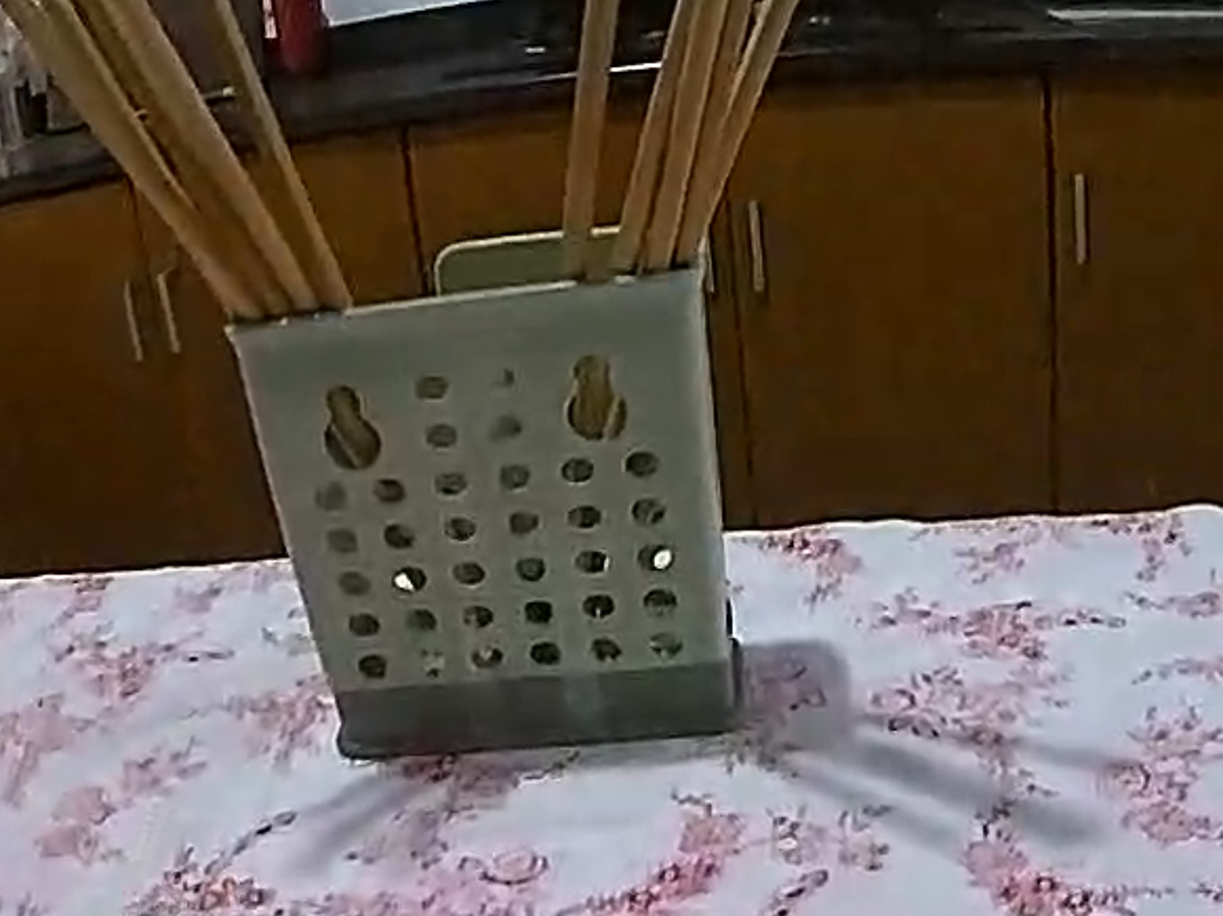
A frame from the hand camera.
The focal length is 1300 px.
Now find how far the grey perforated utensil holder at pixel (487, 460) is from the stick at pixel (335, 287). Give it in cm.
6.4 cm.
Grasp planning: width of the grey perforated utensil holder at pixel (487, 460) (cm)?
12.9 cm.
